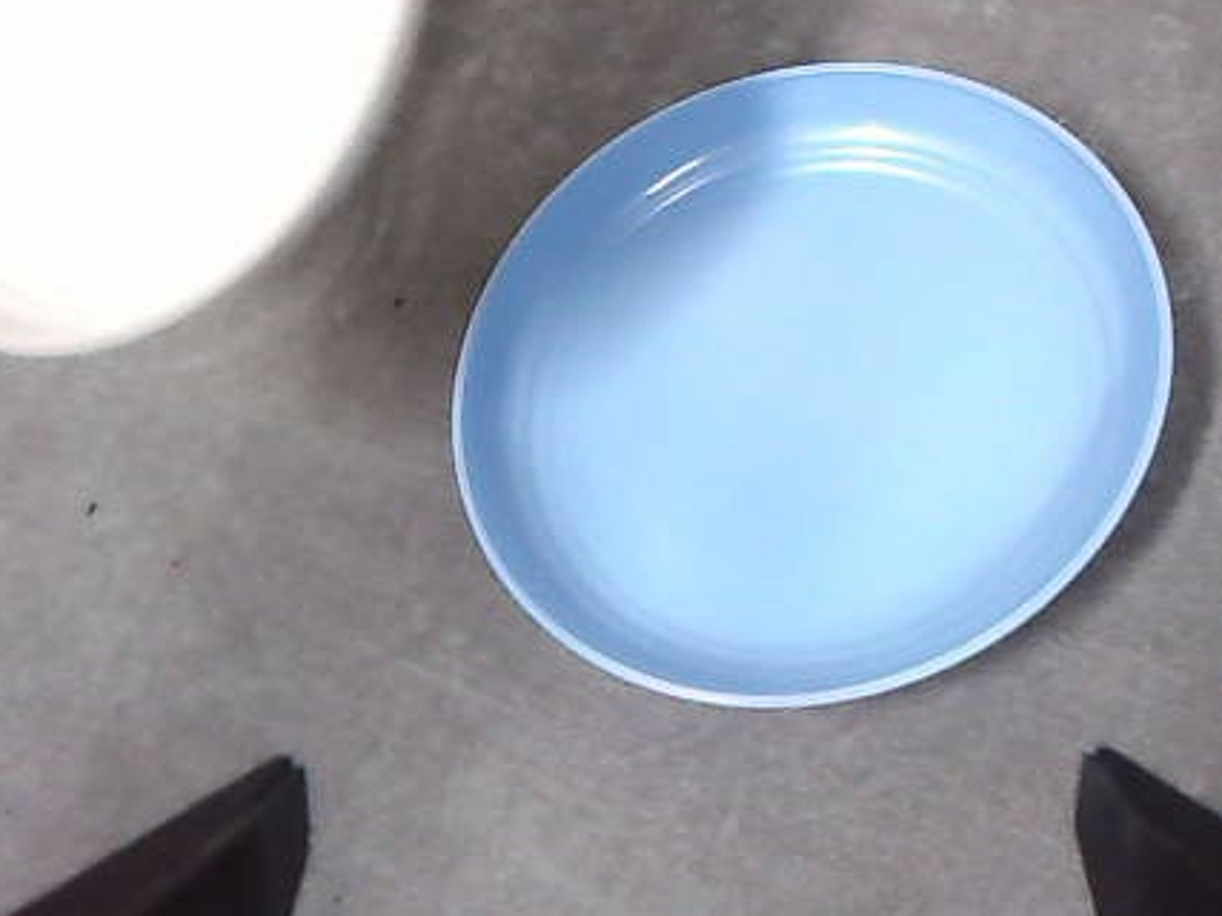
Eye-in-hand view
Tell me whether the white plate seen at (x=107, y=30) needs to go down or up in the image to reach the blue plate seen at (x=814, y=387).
down
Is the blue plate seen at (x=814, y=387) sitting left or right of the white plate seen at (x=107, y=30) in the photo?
right
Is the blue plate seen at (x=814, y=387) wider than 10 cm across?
yes
